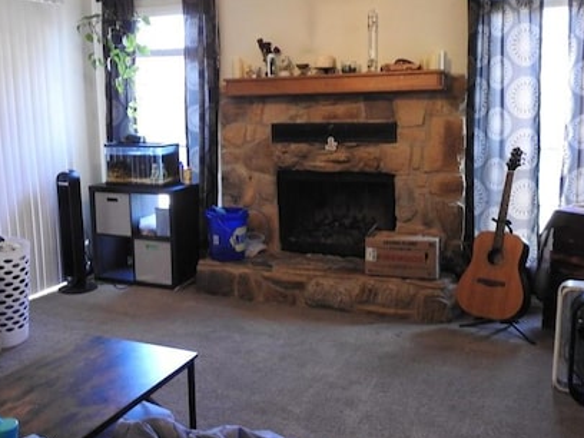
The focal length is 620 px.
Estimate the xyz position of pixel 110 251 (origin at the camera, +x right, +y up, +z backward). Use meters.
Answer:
(-1.44, -0.26, -4.81)

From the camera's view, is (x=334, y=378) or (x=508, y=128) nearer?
(x=334, y=378)

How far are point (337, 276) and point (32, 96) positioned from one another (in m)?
2.49

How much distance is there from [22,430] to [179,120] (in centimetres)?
330

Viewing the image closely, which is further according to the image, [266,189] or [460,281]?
[266,189]

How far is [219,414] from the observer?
270 centimetres

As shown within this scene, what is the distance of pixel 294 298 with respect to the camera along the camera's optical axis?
4.14m

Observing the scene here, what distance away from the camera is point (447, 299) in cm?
381

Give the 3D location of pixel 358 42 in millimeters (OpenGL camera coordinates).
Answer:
(447, 1200, -4211)

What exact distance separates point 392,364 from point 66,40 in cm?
335

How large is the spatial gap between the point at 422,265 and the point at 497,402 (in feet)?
4.01

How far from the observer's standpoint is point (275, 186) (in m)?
4.52

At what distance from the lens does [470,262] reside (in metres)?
3.86

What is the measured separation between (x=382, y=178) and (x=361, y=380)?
5.25 feet

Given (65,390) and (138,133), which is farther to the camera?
(138,133)

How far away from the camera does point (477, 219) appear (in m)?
4.09

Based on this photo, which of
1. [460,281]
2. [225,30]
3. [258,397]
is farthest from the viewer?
[225,30]

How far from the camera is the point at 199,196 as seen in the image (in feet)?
15.4

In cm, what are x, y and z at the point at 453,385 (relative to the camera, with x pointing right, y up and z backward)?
(75, -78, -299)

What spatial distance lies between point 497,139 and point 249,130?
5.51 feet

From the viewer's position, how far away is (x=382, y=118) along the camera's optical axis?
4158mm

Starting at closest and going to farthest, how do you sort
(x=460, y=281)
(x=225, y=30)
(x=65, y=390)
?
(x=65, y=390) < (x=460, y=281) < (x=225, y=30)

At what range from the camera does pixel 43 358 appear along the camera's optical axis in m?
2.31
